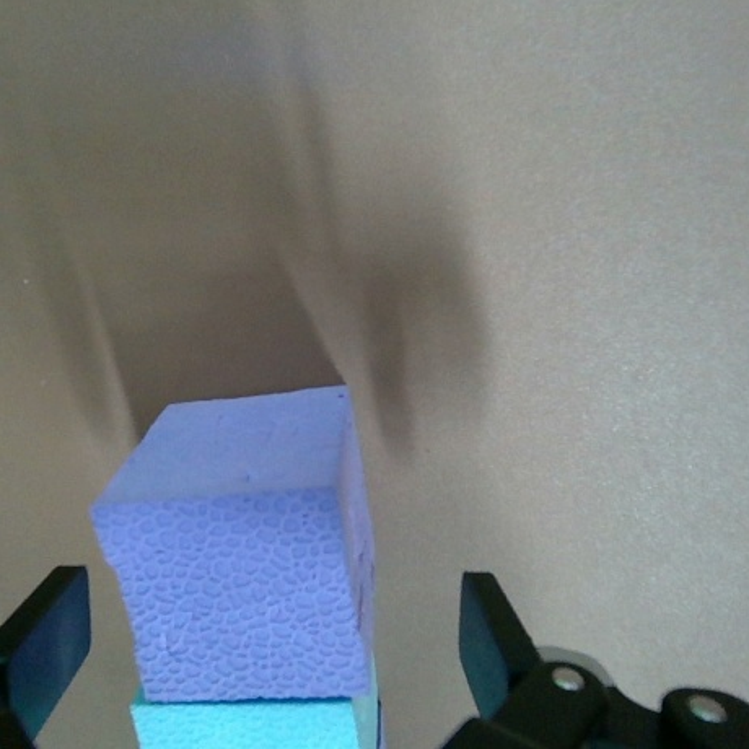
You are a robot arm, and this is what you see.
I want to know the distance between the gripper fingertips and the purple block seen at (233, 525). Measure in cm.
The purple block seen at (233, 525) is 3.7 cm away.

